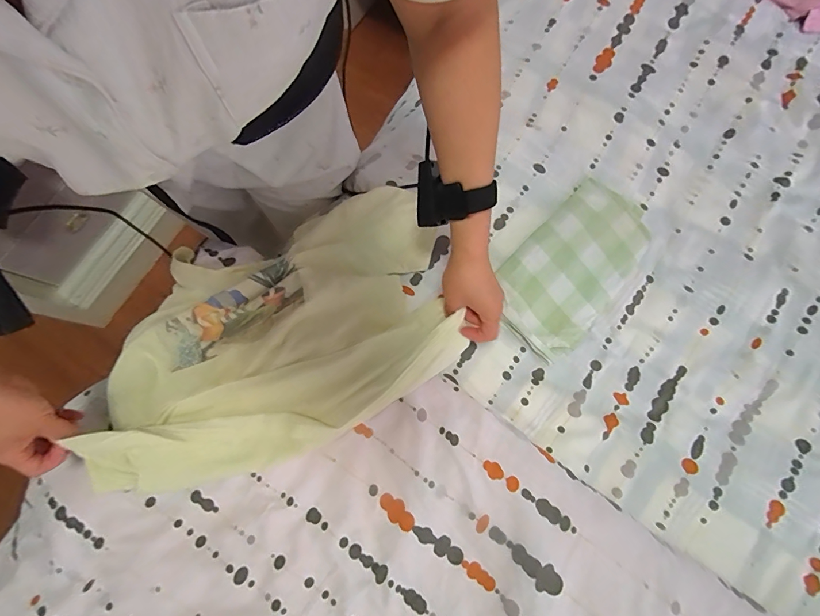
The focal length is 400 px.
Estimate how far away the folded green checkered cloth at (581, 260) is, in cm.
55.5
